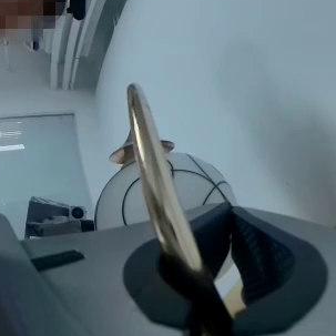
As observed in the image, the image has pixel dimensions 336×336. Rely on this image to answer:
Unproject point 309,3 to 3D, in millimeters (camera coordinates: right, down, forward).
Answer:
(326, -410, 182)

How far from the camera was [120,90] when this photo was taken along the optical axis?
4.277 feet

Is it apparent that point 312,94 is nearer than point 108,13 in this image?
Yes

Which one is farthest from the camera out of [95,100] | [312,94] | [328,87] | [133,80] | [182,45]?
[95,100]

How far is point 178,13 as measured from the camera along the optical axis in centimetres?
59.8

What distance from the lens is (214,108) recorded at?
0.56 meters

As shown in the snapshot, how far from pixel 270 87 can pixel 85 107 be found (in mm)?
2270

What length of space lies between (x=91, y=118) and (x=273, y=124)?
2.18 metres

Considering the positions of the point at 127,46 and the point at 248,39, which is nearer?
the point at 248,39

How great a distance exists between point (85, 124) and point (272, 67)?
2.17 metres

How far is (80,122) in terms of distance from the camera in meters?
2.06

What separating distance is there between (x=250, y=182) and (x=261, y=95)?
0.29 metres

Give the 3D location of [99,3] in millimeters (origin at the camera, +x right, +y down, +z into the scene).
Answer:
(-812, -1430, 1178)

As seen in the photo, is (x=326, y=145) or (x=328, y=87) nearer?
(x=328, y=87)

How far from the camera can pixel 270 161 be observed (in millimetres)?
437

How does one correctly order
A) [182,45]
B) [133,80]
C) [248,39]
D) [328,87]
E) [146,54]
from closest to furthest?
[328,87], [248,39], [182,45], [146,54], [133,80]

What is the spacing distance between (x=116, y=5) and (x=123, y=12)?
340 millimetres

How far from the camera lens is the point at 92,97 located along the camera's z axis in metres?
2.16

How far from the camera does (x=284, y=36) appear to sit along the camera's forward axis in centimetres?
27.9

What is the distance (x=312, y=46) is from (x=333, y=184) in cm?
37.3

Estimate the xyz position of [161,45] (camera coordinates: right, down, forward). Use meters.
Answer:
(-0.078, -0.613, 0.748)

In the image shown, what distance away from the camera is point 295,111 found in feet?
1.08

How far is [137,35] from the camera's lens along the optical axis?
3.102 feet
